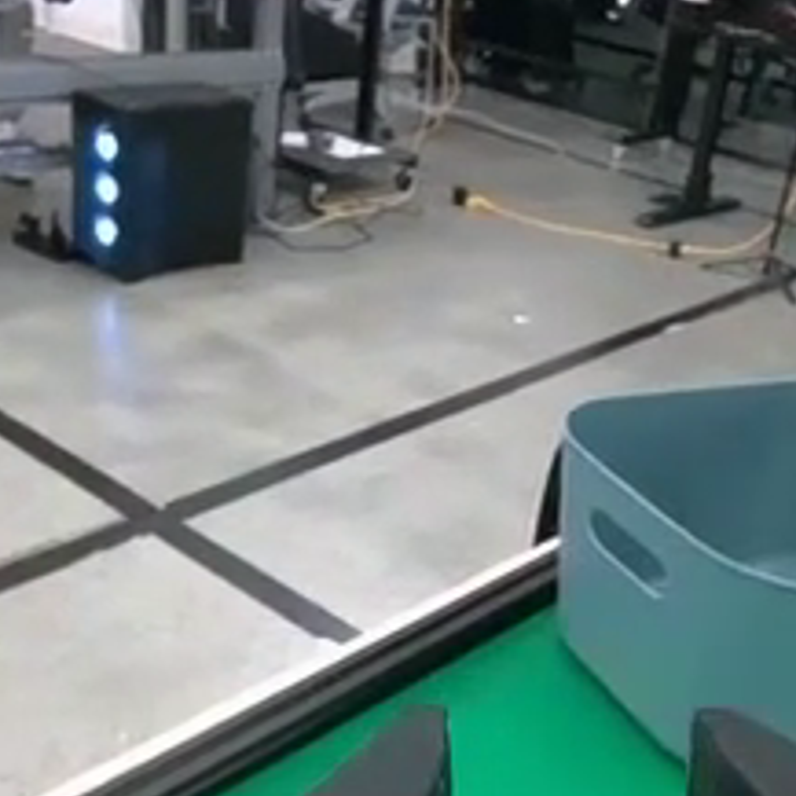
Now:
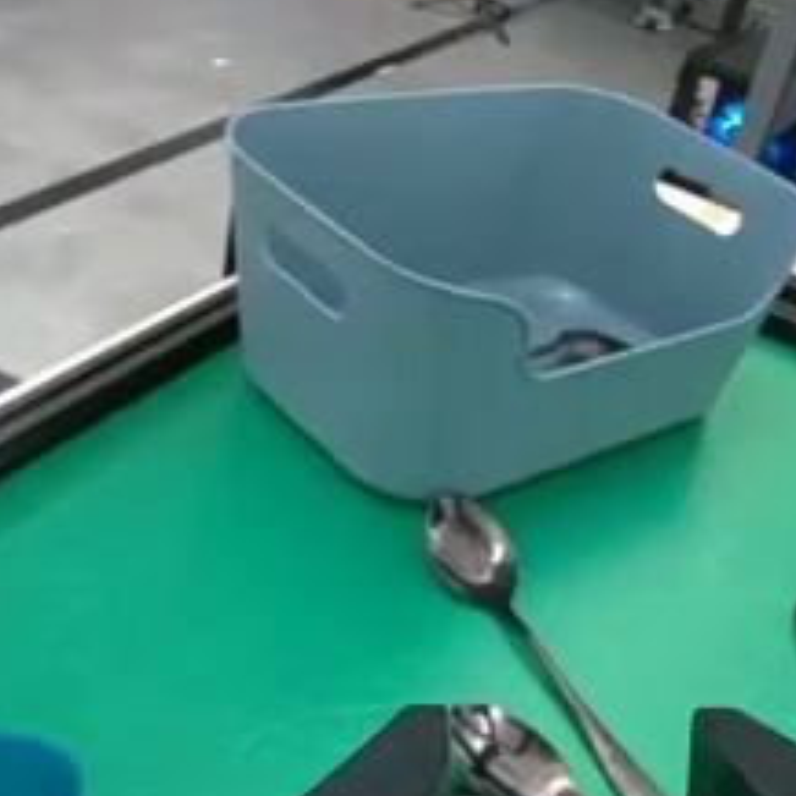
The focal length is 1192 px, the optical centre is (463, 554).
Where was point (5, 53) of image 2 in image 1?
[333, 314]
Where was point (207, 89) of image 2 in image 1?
[507, 344]
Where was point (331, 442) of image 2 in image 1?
[641, 710]
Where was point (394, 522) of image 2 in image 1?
hidden
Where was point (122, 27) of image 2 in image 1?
[436, 291]
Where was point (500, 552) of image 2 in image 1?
out of view
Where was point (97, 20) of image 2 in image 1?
[414, 284]
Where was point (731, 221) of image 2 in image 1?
out of view
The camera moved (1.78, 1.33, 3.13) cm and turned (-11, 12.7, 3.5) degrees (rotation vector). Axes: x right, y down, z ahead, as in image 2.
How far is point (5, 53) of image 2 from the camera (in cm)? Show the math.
In image 1: (333, 314)
Lens distortion: small
Corrected for the turn = (333, 314) rotated by (11, -12.7, -3.5) degrees = (12, 60)
Parallax in x = 12 - 5 = 7 px, too small to triangulate
Estimated depth: about 290.5 cm
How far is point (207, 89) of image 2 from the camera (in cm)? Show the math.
In image 1: (507, 344)
Lens distortion: small
Corrected for the turn = (507, 344) rotated by (11, -12.7, -3.5) degrees = (213, 95)
Parallax in x = 213 - 207 = 6 px, too small to triangulate
Estimated depth: about 298.4 cm
